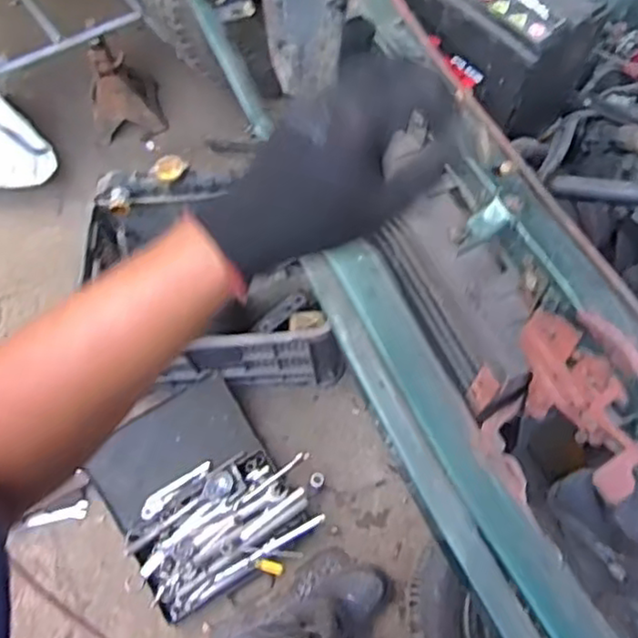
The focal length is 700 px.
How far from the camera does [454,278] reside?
2.040ft

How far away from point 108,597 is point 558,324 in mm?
1281

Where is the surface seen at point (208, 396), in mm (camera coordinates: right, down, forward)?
(-240, 169, 1531)

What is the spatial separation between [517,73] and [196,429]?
1.08 metres

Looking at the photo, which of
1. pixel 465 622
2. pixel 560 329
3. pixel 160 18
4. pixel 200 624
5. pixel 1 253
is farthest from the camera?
pixel 1 253

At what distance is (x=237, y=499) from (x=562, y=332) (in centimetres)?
107.7

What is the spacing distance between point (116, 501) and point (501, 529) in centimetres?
106.4

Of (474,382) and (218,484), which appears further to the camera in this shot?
(218,484)

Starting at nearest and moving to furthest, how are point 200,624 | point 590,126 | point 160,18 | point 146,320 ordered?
point 146,320
point 590,126
point 200,624
point 160,18

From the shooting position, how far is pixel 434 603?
50.56 inches

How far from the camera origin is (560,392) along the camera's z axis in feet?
1.80

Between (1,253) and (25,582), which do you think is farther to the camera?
(1,253)

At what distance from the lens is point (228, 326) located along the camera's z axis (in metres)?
1.59

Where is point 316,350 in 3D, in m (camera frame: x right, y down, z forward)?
(-0.005, 0.065, 1.426)

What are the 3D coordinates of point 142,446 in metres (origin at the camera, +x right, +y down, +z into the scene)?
(-0.381, 0.275, 1.522)

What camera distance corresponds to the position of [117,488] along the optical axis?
1508 mm

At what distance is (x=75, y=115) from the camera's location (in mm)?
1950

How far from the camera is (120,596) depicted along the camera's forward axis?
58.22 inches

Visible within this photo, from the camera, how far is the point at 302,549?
1466mm

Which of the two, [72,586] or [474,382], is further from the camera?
[72,586]

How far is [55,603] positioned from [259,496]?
18.91 inches

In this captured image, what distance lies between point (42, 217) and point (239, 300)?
0.73 meters

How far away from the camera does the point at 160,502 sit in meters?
1.50
